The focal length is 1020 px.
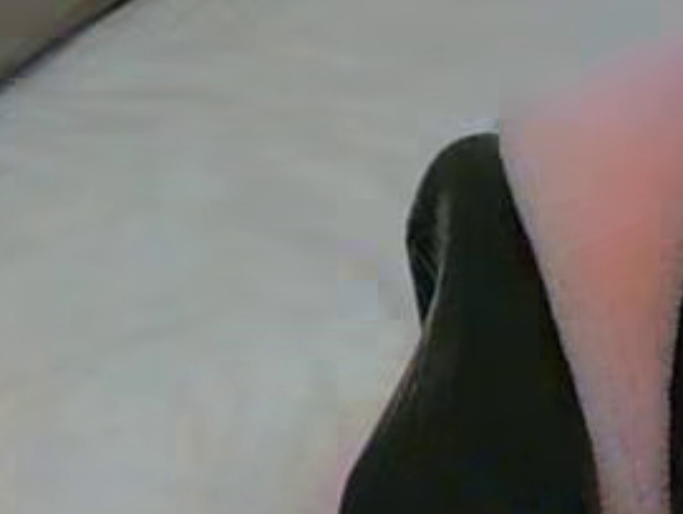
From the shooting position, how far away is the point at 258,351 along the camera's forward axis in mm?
449

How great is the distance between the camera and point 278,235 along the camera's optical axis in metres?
0.518

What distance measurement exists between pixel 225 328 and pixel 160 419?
0.181 ft

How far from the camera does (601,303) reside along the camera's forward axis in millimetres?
64

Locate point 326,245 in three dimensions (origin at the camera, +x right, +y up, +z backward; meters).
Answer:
(-0.006, 0.006, -0.503)

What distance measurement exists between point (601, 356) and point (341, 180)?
49.1 cm

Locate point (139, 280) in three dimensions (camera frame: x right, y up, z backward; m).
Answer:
(-0.093, -0.010, -0.506)

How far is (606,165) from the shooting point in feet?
0.233

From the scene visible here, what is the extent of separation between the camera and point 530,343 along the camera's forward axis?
64mm

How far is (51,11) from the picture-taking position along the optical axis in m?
0.765

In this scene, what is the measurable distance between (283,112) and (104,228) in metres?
0.135

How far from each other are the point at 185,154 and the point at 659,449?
55.7 centimetres

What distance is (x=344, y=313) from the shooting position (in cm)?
45.8

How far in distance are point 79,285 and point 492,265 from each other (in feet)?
1.511

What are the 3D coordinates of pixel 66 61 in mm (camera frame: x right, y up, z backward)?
(-192, 139, -752)

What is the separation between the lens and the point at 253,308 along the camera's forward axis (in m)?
0.474

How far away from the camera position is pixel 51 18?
2.511ft
